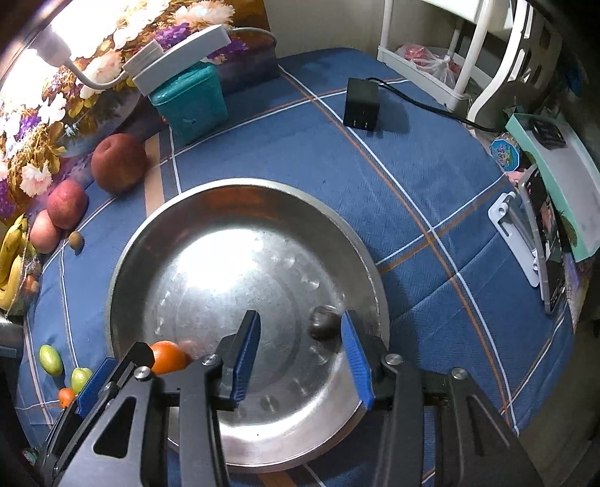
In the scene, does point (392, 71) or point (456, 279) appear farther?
point (392, 71)

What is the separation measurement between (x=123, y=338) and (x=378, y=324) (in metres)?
0.210

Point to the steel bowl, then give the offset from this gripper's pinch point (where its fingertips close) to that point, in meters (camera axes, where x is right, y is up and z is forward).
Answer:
(158, 232), offset (-0.127, 0.059, 0.048)

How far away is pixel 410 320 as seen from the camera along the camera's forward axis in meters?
0.164

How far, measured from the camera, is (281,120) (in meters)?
0.238

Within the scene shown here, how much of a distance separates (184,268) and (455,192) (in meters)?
0.281

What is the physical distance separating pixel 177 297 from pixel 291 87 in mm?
305

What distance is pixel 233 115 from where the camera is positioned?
0.248 m

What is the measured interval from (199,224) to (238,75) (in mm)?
240

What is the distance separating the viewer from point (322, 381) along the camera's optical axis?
6.10 inches

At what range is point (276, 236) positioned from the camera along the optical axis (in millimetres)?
190

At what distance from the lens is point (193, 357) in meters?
0.166

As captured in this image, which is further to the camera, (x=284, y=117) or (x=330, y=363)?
(x=284, y=117)

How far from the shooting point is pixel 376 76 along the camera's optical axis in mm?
270

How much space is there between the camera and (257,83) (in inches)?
10.64

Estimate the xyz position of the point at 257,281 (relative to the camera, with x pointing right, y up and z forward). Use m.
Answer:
(-0.033, -0.019, 0.183)

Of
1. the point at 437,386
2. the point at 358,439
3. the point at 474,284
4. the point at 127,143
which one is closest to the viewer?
the point at 437,386

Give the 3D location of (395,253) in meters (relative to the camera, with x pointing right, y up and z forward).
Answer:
(0.081, 0.004, 0.182)

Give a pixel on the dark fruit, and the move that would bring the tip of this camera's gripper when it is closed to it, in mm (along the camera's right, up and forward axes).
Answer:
(323, 322), offset (16, -8, 23)
